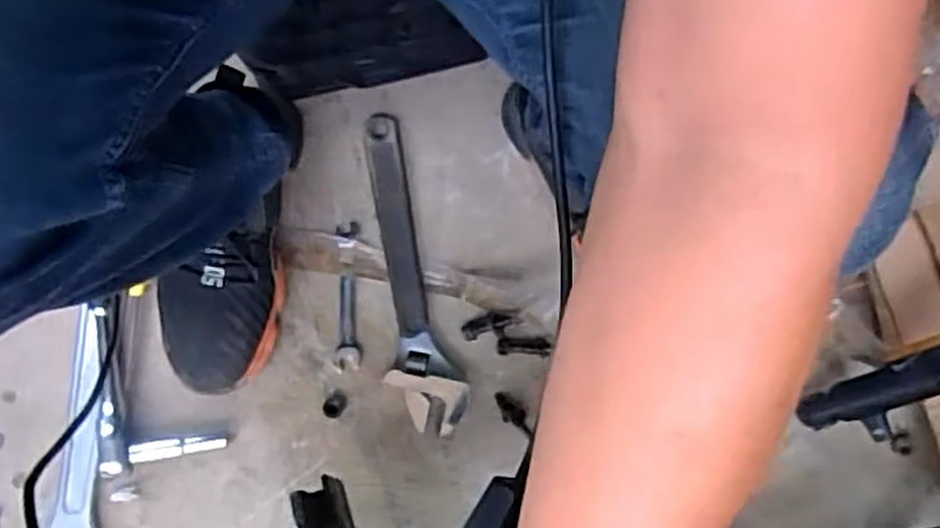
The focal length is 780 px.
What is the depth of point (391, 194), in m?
0.714
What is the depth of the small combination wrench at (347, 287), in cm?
71.7
